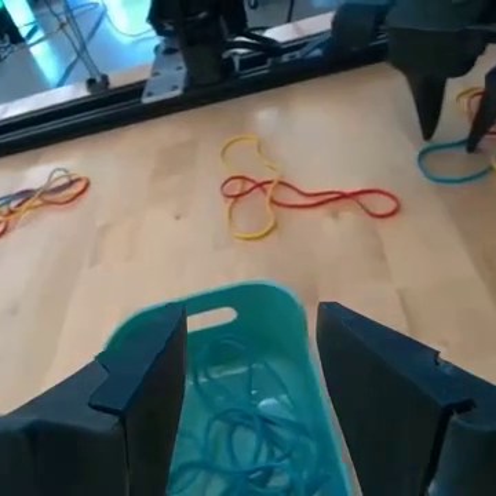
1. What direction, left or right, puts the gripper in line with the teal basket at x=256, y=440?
right
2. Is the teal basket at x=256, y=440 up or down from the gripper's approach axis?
down
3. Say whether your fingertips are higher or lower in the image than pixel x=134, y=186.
lower
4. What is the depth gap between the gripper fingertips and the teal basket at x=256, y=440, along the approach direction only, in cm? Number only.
8.5
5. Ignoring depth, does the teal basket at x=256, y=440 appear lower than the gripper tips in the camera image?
yes
